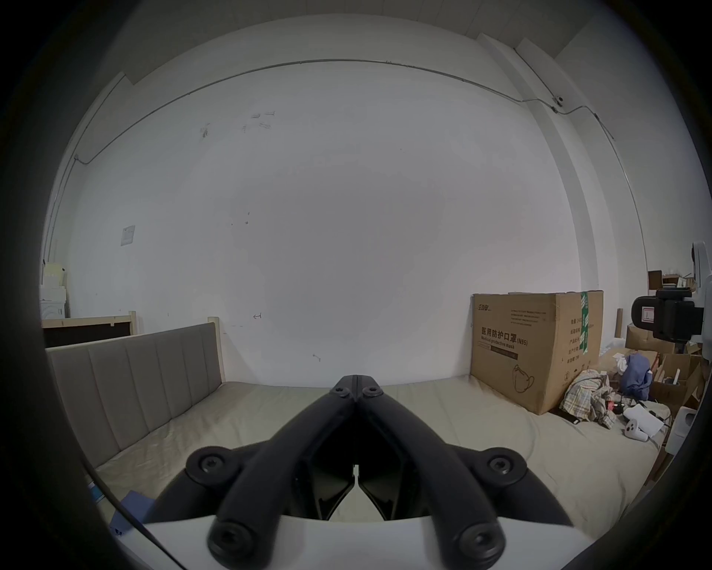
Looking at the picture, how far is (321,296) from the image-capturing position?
111.0 centimetres

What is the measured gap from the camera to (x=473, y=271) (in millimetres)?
1161

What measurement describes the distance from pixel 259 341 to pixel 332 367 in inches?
17.36

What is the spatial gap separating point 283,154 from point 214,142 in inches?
26.22

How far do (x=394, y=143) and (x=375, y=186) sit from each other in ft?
1.256

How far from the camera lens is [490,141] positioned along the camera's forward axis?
1215 mm

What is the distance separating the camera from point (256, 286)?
109.6 centimetres

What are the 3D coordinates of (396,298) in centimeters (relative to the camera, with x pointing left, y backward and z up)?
(-22.1, -113.1, -6.9)

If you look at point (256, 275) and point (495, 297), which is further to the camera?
point (256, 275)

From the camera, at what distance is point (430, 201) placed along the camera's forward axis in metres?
1.171

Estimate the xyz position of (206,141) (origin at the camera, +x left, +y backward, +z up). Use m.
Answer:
(1.187, -1.121, 1.148)

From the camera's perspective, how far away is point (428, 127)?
1.201 m

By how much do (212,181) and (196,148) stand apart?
1.549 feet

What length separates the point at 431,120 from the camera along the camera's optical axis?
3.957ft

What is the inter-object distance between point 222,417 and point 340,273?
0.906 meters

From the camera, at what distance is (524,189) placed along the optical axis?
120.7 cm

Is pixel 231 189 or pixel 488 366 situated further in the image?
pixel 231 189

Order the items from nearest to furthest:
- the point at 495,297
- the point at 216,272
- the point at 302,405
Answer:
1. the point at 302,405
2. the point at 495,297
3. the point at 216,272

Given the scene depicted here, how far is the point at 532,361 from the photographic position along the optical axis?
0.640 m

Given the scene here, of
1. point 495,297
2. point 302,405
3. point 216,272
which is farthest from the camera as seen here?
point 216,272

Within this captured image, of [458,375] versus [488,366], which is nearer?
[488,366]

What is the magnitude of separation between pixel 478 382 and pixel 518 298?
1.737 ft

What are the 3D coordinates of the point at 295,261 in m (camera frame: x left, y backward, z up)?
(0.333, -1.113, 0.132)
